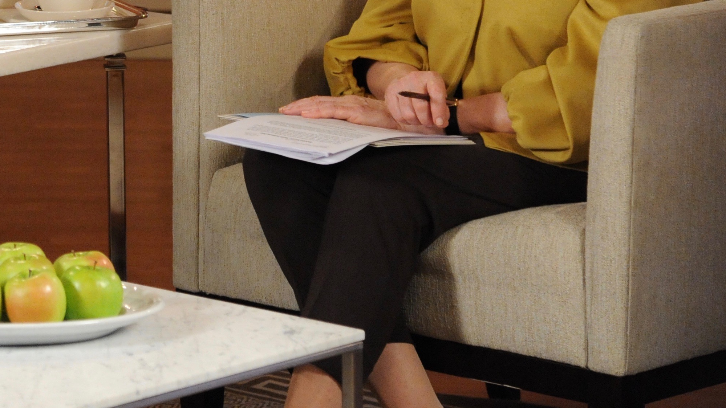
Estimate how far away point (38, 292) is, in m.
5.183
